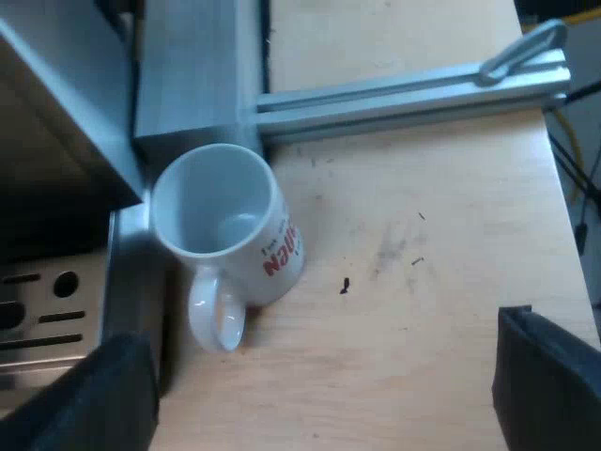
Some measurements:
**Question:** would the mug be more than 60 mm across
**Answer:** Yes.

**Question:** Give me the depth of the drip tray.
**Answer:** About 393 mm.

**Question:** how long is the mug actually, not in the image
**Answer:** About 119 mm.

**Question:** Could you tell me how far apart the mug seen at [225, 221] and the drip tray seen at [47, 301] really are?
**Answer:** About 133 mm.

